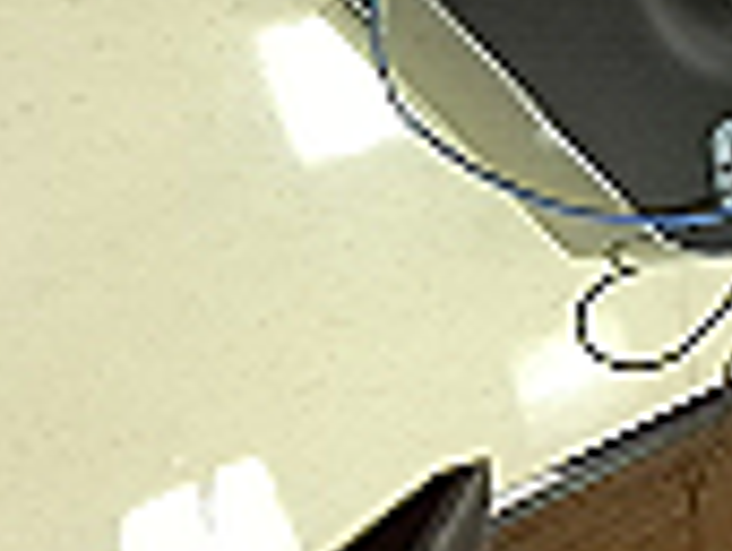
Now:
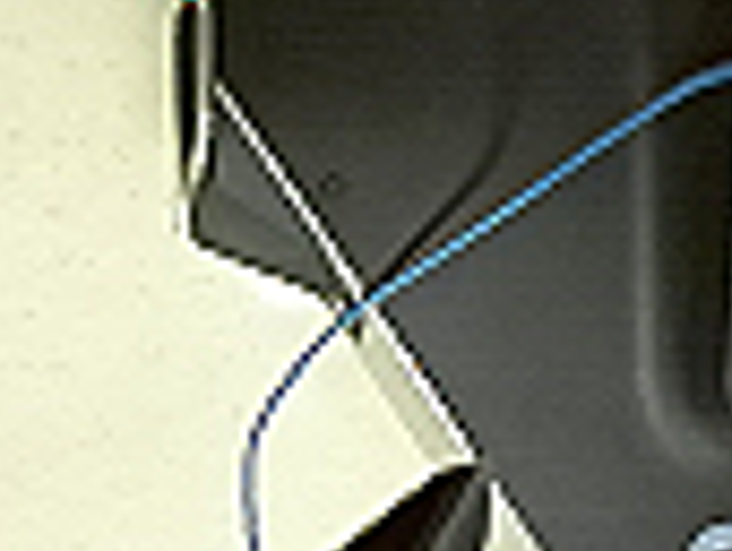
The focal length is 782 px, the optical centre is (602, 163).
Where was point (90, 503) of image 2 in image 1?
[189, 259]
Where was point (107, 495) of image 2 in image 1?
[202, 249]
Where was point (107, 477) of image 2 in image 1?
[197, 235]
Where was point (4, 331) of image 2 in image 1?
[65, 116]
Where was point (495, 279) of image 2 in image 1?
out of view
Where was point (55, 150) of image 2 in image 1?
out of view
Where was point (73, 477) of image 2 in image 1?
[167, 238]
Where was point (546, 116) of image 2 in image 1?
out of view
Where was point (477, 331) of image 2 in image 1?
out of view
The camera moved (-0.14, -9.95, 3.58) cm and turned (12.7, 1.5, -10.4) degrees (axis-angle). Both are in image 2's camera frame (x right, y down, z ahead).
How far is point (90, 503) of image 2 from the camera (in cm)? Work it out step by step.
Match in image 1: (189, 259)
Lens distortion: small
Corrected for the turn = (189, 259) rotated by (-12.7, -1.5, 10.4) degrees = (116, 360)
Shift in y = 360 - 503 = -143 px
Pixels from centre = 360 - 163 = 197 px
Depth = (focal length * move down - pixels from centre * move ahead) / shift = (782 * (-9.95) - 197 * 3.58) / (-143) = (-7780.9 - 705.26) / (-143) = -8486.16 / (-143) = 59.3 cm
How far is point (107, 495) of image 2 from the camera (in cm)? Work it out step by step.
Match in image 1: (202, 249)
Lens distortion: small
Corrected for the turn = (202, 249) rotated by (-12.7, -1.5, 10.4) degrees = (133, 352)
Shift in y = 352 - 495 = -143 px
Pixels from centre = 352 - 163 = 189 px
Depth = (focal length * move down - pixels from centre * move ahead) / shift = (782 * (-9.95) - 189 * 3.58) / (-143) = (-7780.9 - 676.62) / (-143) = -8457.52 / (-143) = 59.1 cm
